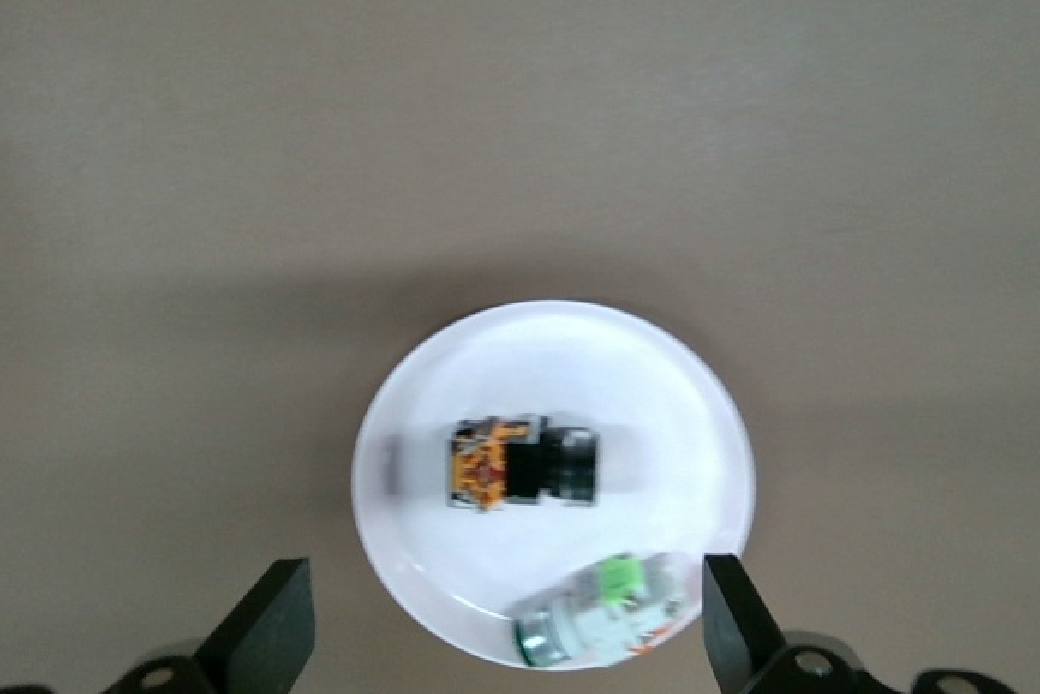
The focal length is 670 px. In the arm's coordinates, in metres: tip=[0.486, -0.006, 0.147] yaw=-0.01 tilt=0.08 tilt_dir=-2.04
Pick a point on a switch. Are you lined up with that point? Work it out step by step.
Switch: pixel (521, 463)
Spot straight below the gripper: (534, 396)
Error right in the picture ~ -0.006 m
Error up in the picture ~ -0.023 m
Picture right, in the arm's axes = (cos(yaw), sin(yaw)) = (cos(-0.01), sin(-0.01)) = (1.000, -0.010)
Picture up, in the arm's axes = (-sin(yaw), cos(yaw)) = (0.010, 1.000)
Move = error right * picture right + error up * picture up = -0.006 * (1.000, -0.010) + (-0.023) * (0.010, 1.000) = (-0.006, -0.023) m
Goal = tip + move = (0.486, -0.006) + (-0.006, -0.023) = (0.480, -0.029) m
Distance to move = sqrt((-0.006)**2 + (-0.023)**2) = 0.024 m
Lined up (within 0.02 m)? 0.024 >= 0.02, so no
